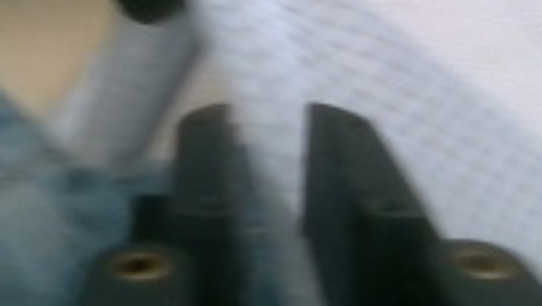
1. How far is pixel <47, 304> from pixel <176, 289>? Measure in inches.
5.8
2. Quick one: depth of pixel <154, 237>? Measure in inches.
3.0
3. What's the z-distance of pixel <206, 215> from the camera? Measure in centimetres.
7.5
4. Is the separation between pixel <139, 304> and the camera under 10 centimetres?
Yes.
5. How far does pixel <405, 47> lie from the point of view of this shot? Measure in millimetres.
349
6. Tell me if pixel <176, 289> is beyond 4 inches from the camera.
No.
